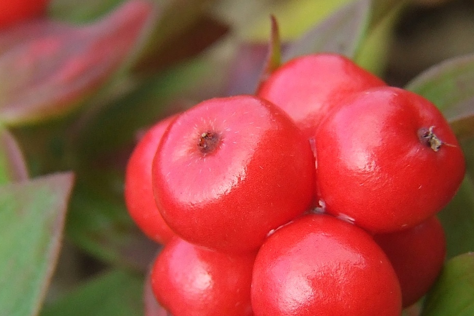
[request] Can you tell how far the berry cluster at (298, 212) is from the camera? Give it in centimetres. Number only.
[reply] 5.2
